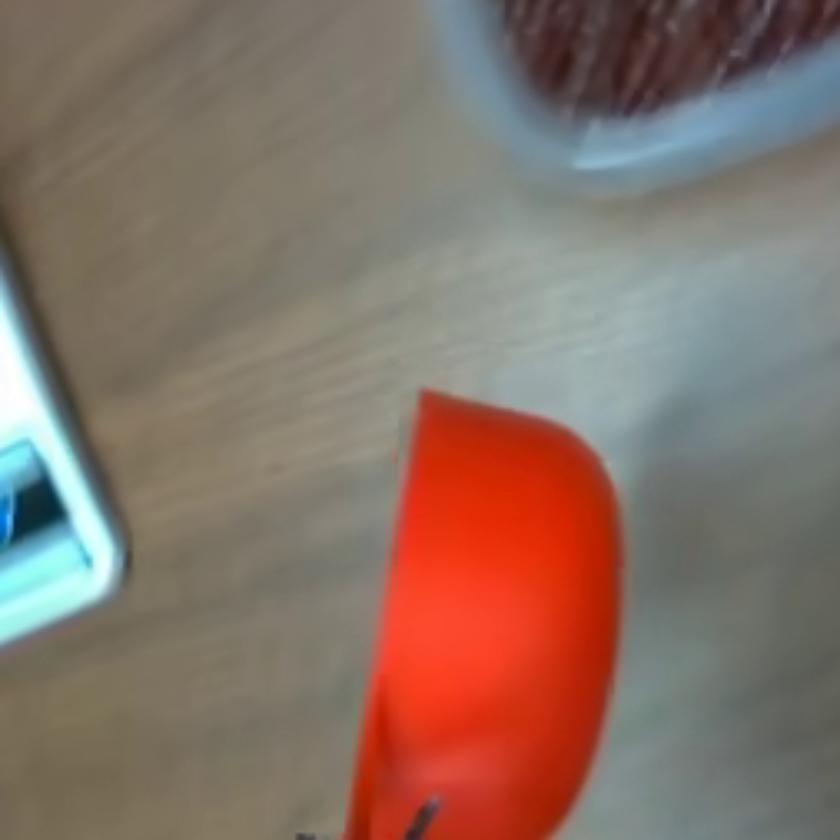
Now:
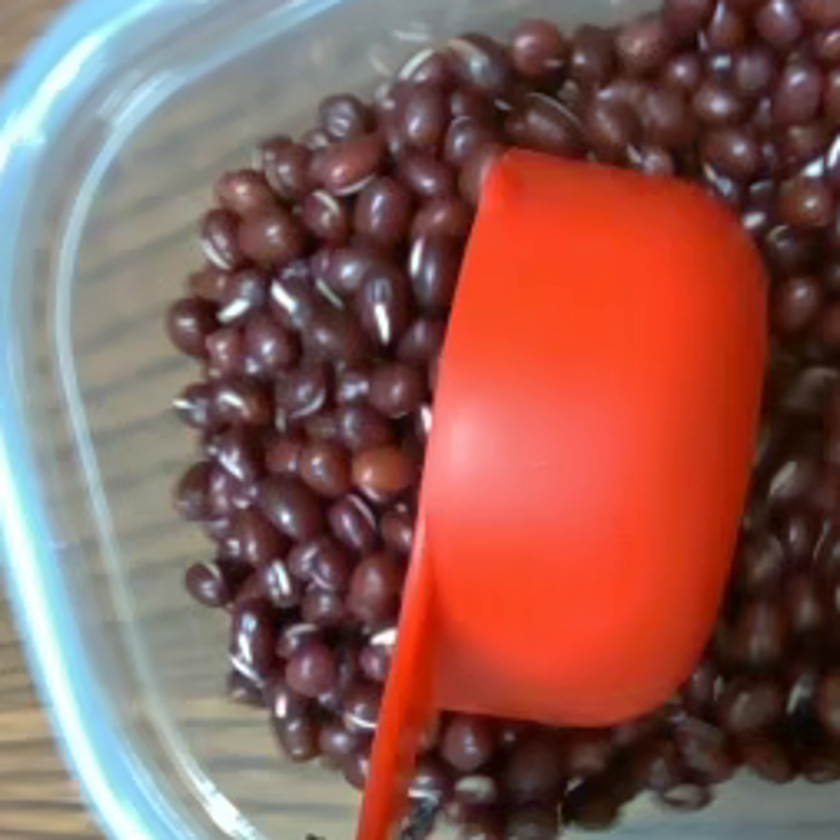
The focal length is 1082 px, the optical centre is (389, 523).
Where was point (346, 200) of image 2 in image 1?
out of view
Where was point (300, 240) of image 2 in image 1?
out of view
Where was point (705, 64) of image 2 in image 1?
out of view
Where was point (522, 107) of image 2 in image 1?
out of view
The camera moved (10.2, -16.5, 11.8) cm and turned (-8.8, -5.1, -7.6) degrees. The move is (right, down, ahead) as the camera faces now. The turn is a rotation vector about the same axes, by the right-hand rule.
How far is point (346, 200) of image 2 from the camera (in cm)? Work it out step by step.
Match in image 1: out of view, so can't triangulate
Depth ≈ 13.3 cm
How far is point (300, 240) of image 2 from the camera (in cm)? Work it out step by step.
Match in image 1: out of view, so can't triangulate
Depth ≈ 13.6 cm
